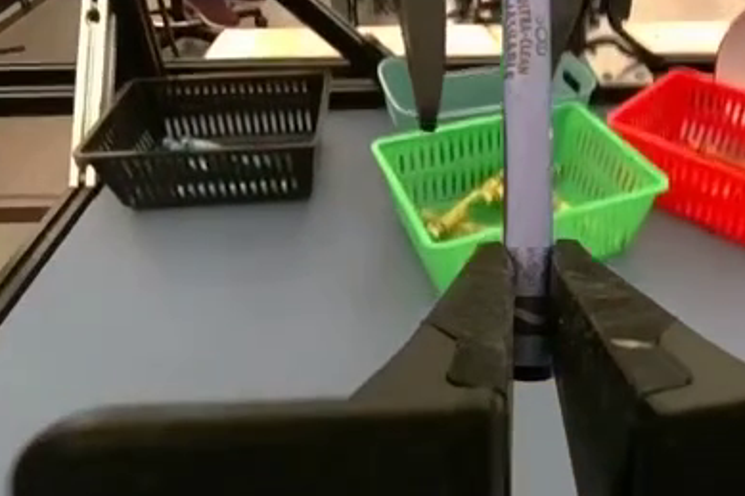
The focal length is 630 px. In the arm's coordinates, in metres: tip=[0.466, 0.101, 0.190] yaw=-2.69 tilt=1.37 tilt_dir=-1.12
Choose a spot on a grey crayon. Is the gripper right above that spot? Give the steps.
Grey crayon: at (519, 121)
Going straight down, the gripper lands at: (529, 280)
Offset right in the picture ~ -0.002 m
Offset up in the picture ~ 0.014 m
Picture right, in the arm's axes = (cos(yaw), sin(yaw)) = (cos(-2.69), sin(-2.69)) = (-0.900, -0.436)
Picture up, in the arm's axes = (-sin(yaw), cos(yaw)) = (0.436, -0.900)
Move = offset right * picture right + offset up * picture up = -0.002 * (-0.900, -0.436) + 0.014 * (0.436, -0.900) = (0.008, -0.012) m
Target = tip + move = (0.466, 0.101) + (0.008, -0.012) = (0.474, 0.089) m
Distance to move = sqrt(0.008**2 + (-0.012)**2) = 0.014 m
Lined up (within 0.02 m)? 0.014 < 0.02, so yes
